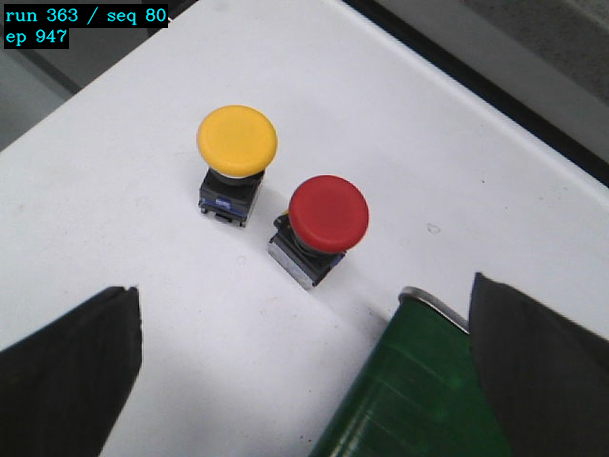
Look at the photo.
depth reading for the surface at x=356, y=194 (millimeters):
225
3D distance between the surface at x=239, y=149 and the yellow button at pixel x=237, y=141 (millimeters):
4
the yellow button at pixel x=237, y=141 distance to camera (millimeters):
225
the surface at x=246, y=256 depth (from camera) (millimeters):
280
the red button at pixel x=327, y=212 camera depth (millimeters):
219
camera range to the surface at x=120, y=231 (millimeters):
271
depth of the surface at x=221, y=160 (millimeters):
220
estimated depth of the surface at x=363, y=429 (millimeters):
191
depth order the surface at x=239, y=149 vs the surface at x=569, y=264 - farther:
surface at x=569, y=264
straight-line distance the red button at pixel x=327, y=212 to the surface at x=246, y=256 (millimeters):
81
